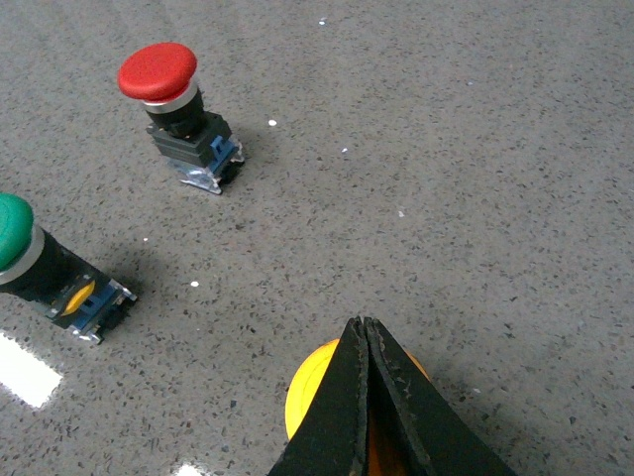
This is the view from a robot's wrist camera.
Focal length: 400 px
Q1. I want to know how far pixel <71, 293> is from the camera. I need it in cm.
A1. ~17.0cm.

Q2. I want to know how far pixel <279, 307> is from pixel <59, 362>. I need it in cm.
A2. ~11.4cm.

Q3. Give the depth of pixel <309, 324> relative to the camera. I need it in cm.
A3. ~18.5cm.

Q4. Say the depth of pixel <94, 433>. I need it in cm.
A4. ~17.5cm.

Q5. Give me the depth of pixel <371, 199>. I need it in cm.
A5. ~21.5cm.

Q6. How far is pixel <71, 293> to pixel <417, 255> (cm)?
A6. ~15.9cm.

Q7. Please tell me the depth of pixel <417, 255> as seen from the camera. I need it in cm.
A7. ~19.5cm.

